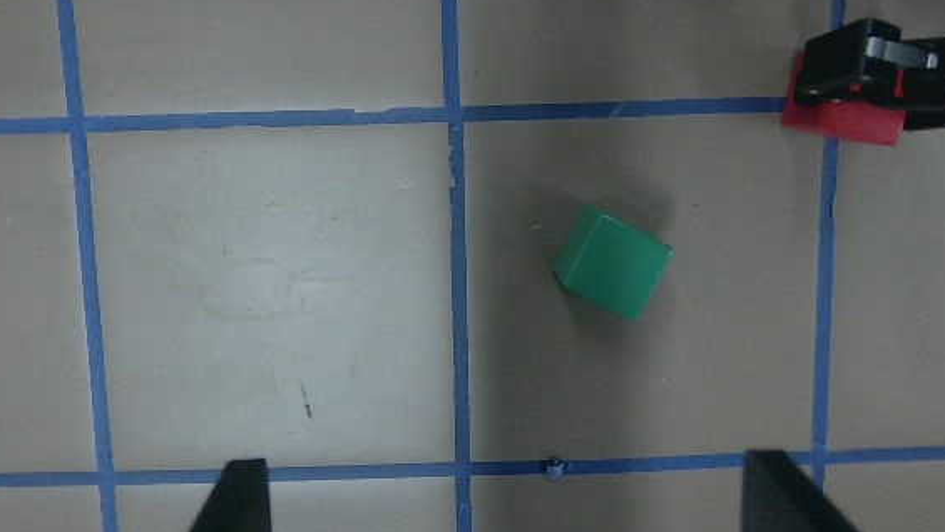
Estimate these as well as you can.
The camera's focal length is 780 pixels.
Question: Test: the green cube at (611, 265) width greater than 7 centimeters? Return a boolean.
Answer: false

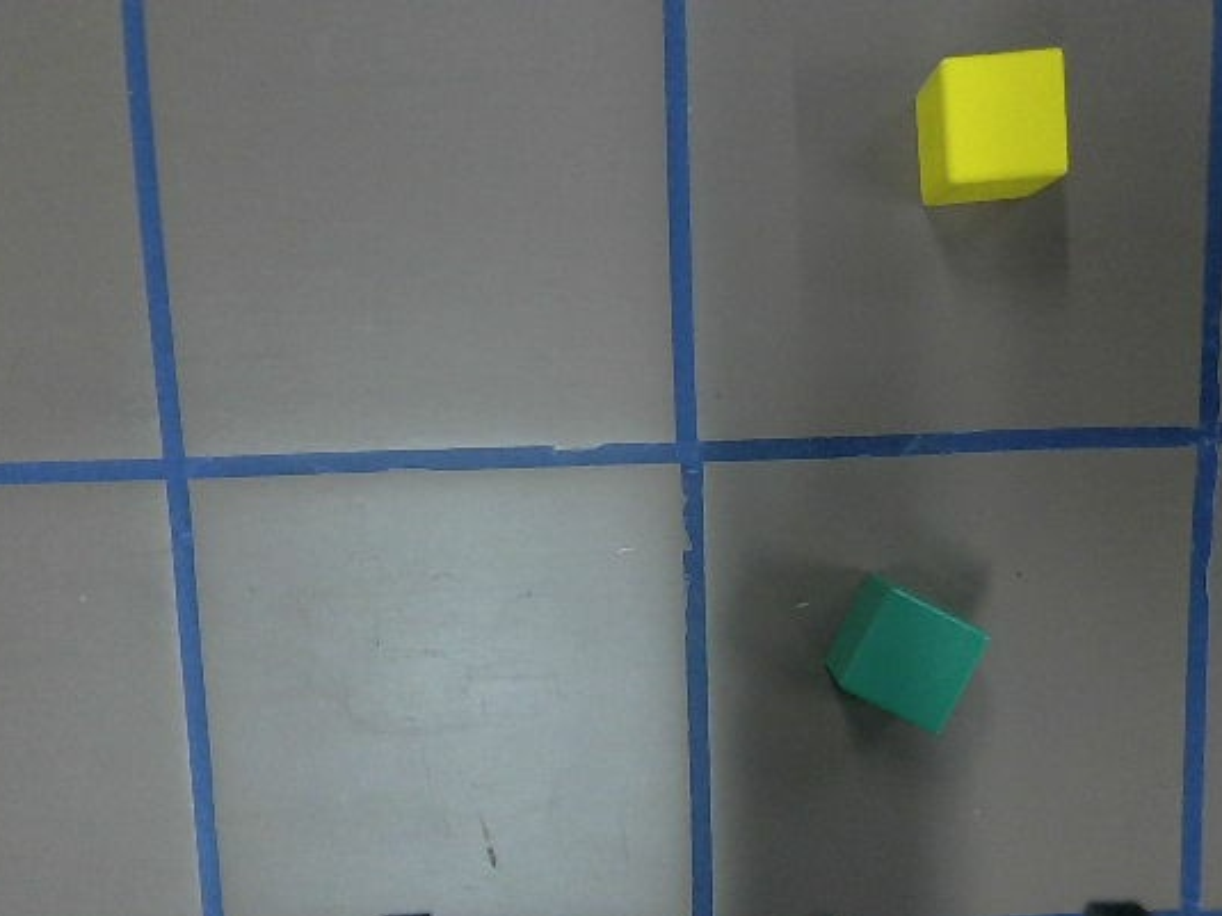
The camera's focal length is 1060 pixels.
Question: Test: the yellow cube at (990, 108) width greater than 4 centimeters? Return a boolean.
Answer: true

